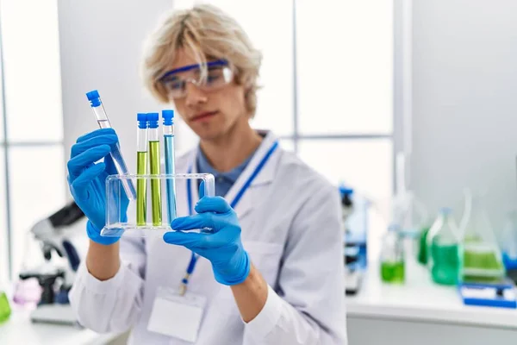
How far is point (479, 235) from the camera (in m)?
1.651
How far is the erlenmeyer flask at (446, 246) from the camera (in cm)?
170.9
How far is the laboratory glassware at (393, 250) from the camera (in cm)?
177.1
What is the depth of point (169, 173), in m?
0.758
